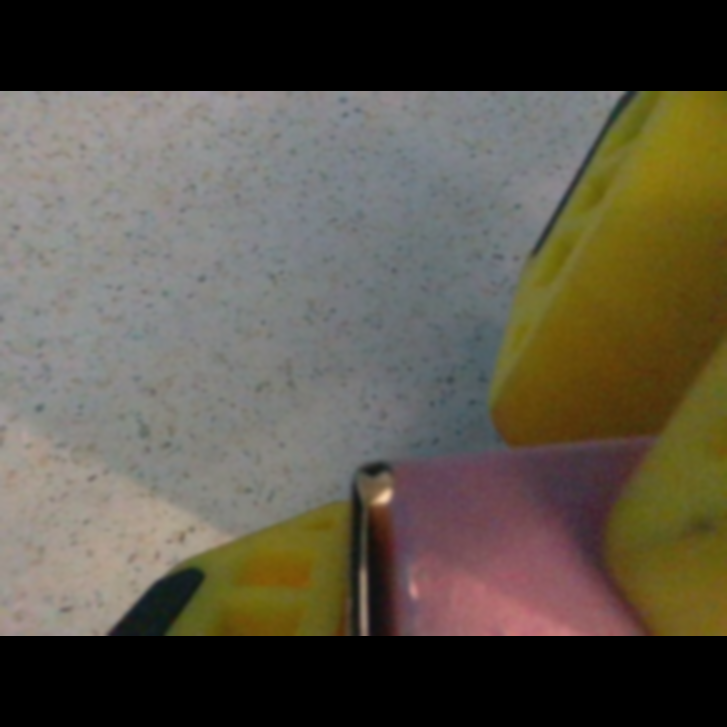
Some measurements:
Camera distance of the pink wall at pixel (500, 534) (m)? 0.047 m
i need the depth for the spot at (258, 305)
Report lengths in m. 0.174 m
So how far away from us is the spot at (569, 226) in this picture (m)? 0.075 m
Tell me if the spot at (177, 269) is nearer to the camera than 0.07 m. no
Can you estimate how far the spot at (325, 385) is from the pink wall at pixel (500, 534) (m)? 0.122 m
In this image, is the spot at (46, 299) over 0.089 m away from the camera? yes
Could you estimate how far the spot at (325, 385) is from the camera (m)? 0.165 m
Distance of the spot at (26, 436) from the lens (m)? 0.154 m
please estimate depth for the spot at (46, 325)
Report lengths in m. 0.167 m
